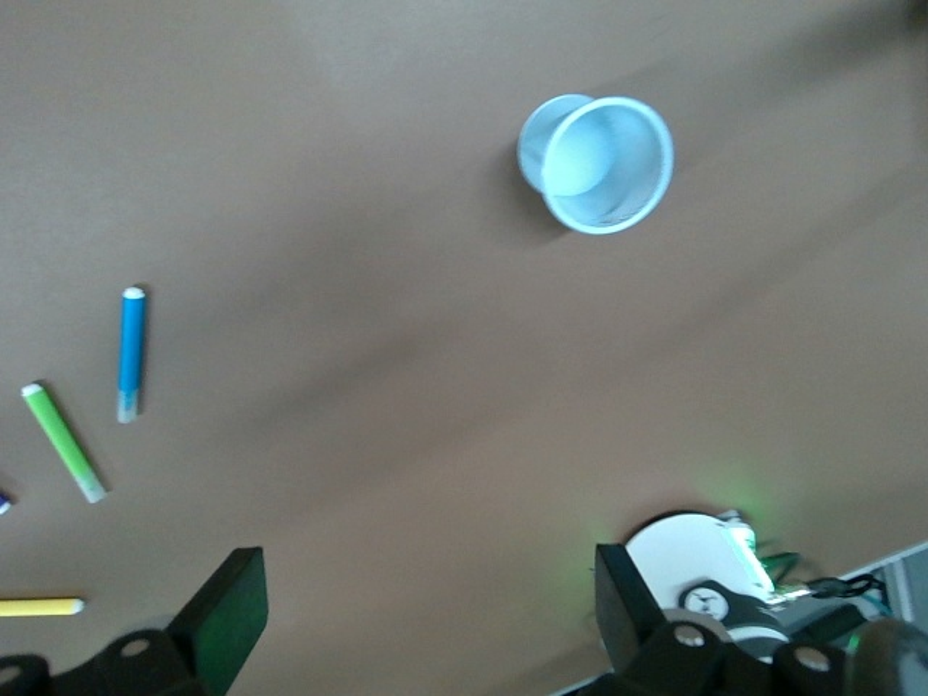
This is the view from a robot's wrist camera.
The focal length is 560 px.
Prompt: From the tips of the fingers, how far is it to the blue marker near (134, 296) in cm?
Response: Approximately 41.6 centimeters

Prompt: Camera distance of the blue cup near (598, 155) in cm?
Response: Approximately 46.0 centimeters

Prompt: What lateral offset do the fingertips have to make up to be aligned with the blue cup near (598, 155) in cm?
Response: Right by 12.1 centimeters

Prompt: Please report the up or down distance, in the wrist camera image, between the gripper's pointing line and the blue cup near (598, 155). Use cm.
Response: Up by 18.4 centimeters

